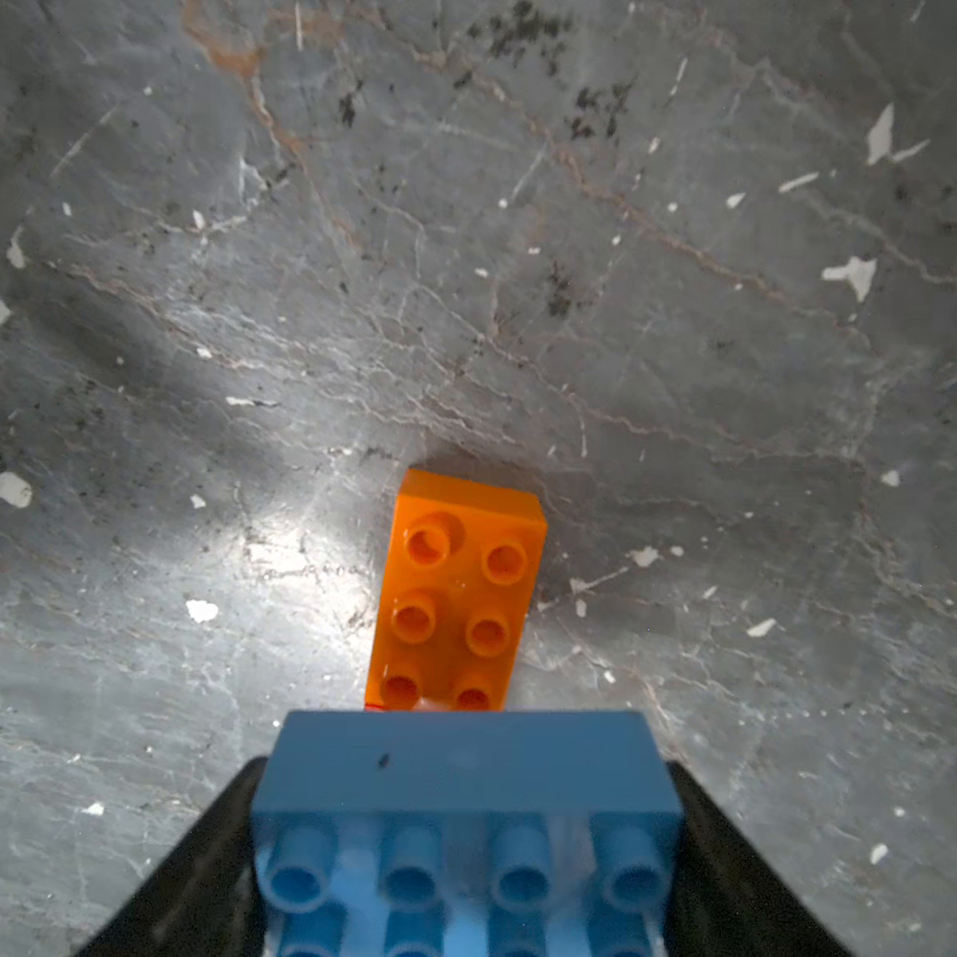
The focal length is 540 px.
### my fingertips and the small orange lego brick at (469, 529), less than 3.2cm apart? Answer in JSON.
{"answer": false}

